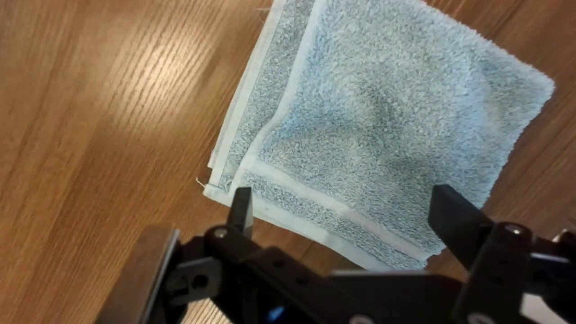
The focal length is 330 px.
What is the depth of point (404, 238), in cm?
25.8
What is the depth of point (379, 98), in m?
0.219
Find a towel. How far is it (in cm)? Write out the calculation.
Location: (408, 102)
Edge pixels: (247, 68), (495, 180)
Span in the image = √((495 − 247)² + (180 − 68)²) = 272 px
Actual span ≈ 19.0 cm
Depth = focal length × actual span / span in the image = 330 × 19.0 / 272 = 23.1 cm
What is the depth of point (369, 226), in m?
0.257
